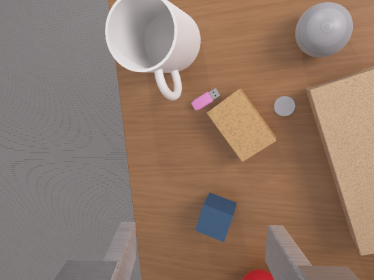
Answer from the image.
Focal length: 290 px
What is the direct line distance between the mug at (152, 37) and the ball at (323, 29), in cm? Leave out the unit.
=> 21.5
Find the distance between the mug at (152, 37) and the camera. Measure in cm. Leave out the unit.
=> 39.6
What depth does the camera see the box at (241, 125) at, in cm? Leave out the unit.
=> 36.5
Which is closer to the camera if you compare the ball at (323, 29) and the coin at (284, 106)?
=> ball
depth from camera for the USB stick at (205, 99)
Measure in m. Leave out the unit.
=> 0.388
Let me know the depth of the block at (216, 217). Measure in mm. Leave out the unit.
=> 385
